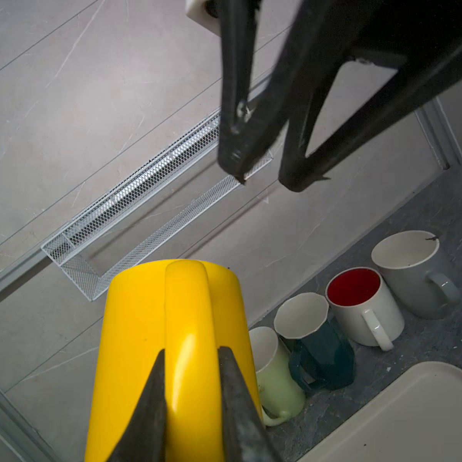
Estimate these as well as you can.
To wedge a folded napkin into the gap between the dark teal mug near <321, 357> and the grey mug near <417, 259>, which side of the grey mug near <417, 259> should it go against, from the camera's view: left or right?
Left
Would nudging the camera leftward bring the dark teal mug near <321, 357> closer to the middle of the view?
No
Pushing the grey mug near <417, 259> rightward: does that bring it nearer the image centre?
No
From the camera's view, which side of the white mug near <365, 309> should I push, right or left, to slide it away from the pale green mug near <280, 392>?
Left
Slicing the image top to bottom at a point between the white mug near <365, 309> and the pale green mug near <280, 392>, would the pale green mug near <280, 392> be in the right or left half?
Left
